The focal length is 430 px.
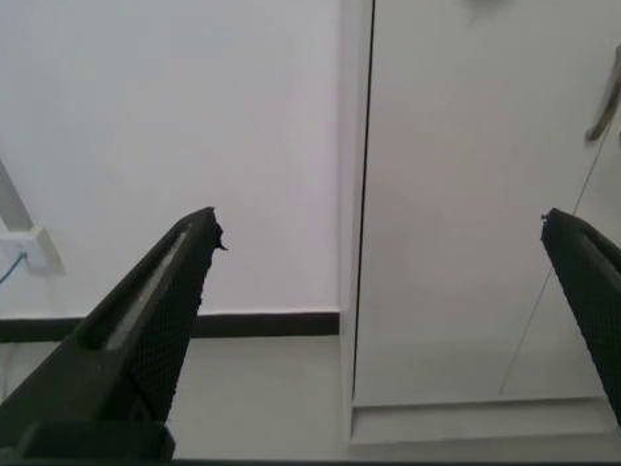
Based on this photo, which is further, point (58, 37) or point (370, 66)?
point (58, 37)

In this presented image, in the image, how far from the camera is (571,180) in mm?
368

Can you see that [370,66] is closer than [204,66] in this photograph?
Yes

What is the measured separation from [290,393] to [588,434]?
49.4 cm

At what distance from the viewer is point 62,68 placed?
53.9 centimetres

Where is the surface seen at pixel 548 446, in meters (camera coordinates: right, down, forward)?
(0.379, 0.341, 0.647)

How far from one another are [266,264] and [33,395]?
0.634m

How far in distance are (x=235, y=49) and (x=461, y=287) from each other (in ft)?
1.251

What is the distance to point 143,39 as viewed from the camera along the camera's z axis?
520 mm

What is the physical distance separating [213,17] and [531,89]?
36.4 cm

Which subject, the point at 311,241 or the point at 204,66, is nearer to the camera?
the point at 204,66

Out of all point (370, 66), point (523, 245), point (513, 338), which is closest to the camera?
point (370, 66)

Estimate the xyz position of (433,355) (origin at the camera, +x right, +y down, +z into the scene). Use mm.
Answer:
(151, 151, 518)

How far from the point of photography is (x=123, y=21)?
0.511 metres

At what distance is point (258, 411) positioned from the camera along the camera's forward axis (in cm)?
69.6

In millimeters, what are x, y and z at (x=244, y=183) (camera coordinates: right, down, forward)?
(-93, -70, 622)

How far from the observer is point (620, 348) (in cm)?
8.7

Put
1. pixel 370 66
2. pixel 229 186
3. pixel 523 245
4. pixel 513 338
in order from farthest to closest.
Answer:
1. pixel 229 186
2. pixel 513 338
3. pixel 523 245
4. pixel 370 66

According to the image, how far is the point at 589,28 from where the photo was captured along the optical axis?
29.6cm

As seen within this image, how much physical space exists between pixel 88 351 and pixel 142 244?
636 mm

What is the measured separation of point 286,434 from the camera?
66.8 centimetres

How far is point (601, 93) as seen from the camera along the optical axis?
1.061 ft

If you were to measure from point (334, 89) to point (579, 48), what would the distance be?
29.9 centimetres
